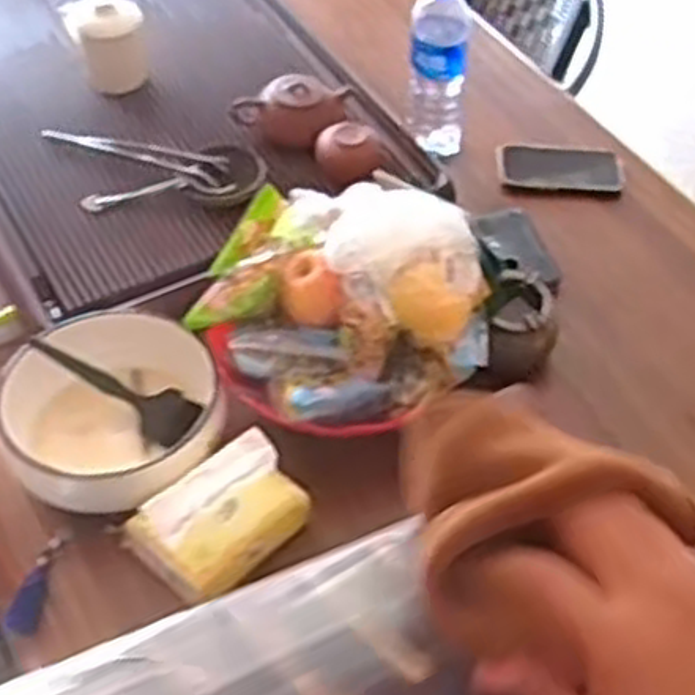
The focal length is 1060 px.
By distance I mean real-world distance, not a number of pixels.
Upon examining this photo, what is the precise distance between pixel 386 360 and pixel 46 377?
11.96 inches

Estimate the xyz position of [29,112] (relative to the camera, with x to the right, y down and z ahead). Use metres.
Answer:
(-0.367, -0.274, 1.277)

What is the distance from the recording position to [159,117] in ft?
4.25

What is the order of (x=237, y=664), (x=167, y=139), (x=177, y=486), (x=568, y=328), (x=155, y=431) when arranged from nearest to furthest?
(x=237, y=664) → (x=177, y=486) → (x=155, y=431) → (x=568, y=328) → (x=167, y=139)

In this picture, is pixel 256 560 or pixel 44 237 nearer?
pixel 256 560

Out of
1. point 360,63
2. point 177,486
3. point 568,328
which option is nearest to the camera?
point 177,486

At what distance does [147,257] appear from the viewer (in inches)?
43.82

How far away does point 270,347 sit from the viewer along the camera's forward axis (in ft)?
3.10

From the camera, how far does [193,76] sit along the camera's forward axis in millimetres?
1332

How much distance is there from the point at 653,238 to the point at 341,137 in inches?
15.13

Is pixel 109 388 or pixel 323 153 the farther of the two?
pixel 323 153

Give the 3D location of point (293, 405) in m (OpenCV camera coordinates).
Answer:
(-0.044, 0.049, 0.917)

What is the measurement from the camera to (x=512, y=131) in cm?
133.2

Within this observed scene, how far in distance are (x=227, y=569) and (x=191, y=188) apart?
1.478ft

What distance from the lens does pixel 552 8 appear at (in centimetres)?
170.2

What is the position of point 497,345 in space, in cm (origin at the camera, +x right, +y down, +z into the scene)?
(14.3, -0.2, 100.4)

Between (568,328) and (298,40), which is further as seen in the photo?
(298,40)

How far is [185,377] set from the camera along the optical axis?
1.04 meters

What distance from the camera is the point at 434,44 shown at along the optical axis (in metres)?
1.19

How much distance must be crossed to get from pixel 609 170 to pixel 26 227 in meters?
0.67

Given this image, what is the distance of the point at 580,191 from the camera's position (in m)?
1.26

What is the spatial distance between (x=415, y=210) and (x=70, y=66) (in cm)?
60.3

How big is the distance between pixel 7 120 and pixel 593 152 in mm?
697
